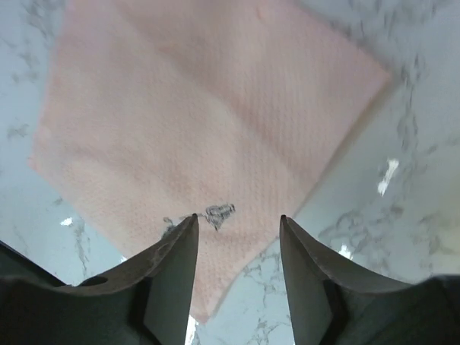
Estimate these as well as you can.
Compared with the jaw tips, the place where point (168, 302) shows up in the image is lower.
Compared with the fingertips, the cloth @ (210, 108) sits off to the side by 2cm to the left.
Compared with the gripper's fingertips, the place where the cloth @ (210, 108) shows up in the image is higher.
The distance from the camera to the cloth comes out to 23cm.
